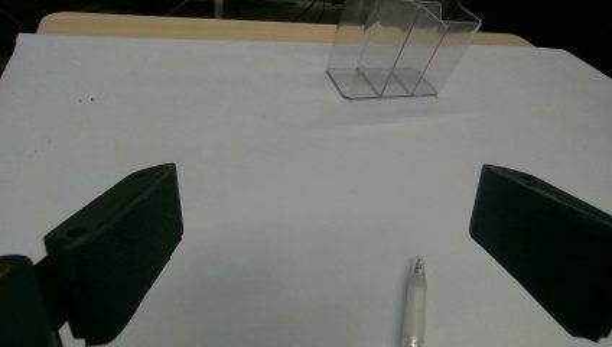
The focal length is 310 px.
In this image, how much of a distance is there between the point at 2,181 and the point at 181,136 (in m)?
0.109

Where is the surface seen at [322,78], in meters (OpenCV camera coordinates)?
(0.018, -0.104, 0.342)

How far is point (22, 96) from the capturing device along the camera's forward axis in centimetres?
24.0

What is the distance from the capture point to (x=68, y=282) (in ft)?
0.185

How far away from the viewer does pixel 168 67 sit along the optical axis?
302mm

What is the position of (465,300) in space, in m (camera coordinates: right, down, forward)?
(0.103, 0.082, 0.202)

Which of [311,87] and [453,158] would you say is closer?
[453,158]

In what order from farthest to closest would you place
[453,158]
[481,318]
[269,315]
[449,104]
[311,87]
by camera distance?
[449,104] → [311,87] → [453,158] → [481,318] → [269,315]

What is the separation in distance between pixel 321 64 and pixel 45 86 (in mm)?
260

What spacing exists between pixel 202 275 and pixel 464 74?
15.87 inches

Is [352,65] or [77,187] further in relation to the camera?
[352,65]

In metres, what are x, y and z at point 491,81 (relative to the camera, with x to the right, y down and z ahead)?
(0.247, -0.123, 0.416)

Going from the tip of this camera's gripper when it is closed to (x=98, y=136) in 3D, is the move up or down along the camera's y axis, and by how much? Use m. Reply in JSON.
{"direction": "up", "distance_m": 0.029}

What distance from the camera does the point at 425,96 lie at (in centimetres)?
35.8

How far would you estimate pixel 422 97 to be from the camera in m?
0.355

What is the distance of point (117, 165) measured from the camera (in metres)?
0.215

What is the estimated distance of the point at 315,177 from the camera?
0.246 metres

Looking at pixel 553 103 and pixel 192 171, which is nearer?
pixel 192 171

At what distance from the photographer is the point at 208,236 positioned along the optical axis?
195mm

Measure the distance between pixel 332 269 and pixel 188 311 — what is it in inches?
3.40

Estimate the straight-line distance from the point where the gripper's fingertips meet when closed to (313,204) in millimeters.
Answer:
118

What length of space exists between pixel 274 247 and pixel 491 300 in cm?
14.7

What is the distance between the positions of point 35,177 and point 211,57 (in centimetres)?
19.6

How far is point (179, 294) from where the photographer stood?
0.555 feet

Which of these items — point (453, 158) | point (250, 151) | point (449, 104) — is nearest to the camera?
point (250, 151)

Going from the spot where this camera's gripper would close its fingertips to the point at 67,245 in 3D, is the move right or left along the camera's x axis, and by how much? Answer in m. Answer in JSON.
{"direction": "left", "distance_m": 0.053}

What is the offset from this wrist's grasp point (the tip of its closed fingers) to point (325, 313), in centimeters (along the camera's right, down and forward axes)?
(0.1, 7.8, 6.7)
